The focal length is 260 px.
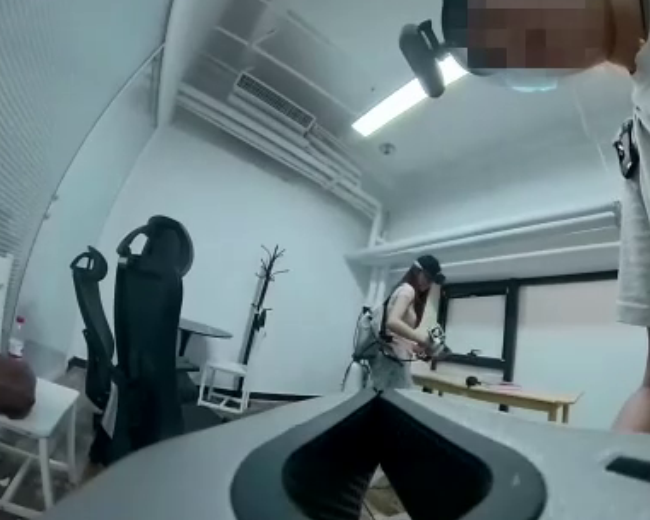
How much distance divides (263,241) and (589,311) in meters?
3.427

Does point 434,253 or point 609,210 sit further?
point 434,253

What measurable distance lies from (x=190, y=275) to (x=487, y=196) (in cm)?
323.9

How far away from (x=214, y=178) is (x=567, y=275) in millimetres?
3797

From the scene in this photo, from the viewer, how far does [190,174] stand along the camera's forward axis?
8.614 ft

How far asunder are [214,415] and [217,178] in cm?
243.3

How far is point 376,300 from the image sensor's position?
132.67 inches

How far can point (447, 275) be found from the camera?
9.355 feet

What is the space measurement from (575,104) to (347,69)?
2.315 m

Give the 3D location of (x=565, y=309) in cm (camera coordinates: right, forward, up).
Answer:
(220.9, 173.5, -46.6)

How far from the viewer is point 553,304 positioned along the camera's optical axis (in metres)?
1.847

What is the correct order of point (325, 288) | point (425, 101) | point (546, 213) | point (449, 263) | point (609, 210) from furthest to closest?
1. point (325, 288)
2. point (449, 263)
3. point (425, 101)
4. point (546, 213)
5. point (609, 210)

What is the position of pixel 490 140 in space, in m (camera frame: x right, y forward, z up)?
(1.828, 2.408, 1.406)

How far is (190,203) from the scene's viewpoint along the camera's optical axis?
8.519 feet

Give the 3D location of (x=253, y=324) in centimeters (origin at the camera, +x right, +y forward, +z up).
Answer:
(-76.5, 270.8, -67.5)

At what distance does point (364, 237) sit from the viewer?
388.4cm

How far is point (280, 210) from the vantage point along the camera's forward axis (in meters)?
3.161

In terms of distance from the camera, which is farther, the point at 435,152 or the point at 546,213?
the point at 435,152

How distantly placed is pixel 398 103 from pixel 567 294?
2364 millimetres

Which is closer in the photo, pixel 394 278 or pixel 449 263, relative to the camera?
pixel 449 263

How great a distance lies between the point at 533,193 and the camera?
201.2 cm

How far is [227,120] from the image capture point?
2.542 m

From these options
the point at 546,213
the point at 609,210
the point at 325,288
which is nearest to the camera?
the point at 609,210
